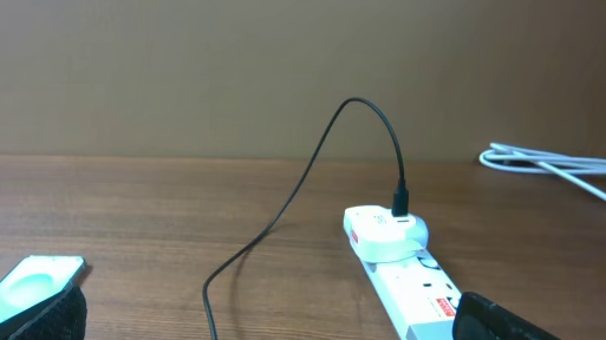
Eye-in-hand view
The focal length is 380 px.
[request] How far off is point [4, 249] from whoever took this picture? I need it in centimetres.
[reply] ~39.5 centimetres.
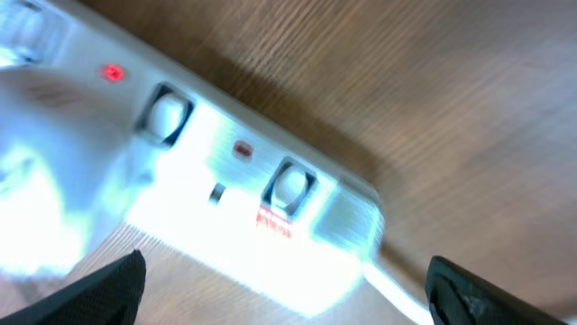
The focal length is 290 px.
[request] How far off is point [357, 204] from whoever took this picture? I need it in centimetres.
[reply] ~12.1 centimetres.
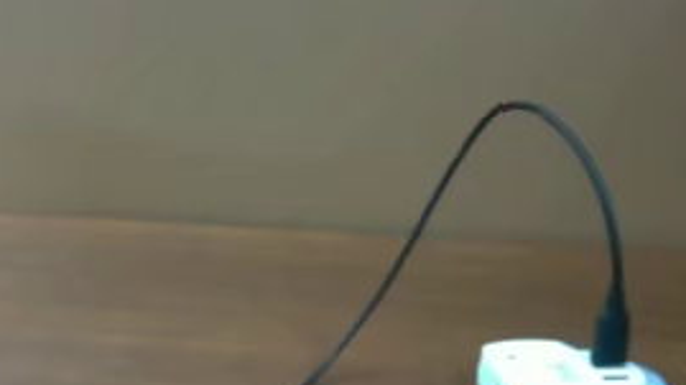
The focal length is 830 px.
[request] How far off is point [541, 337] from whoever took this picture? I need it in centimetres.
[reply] ~51.2 centimetres.
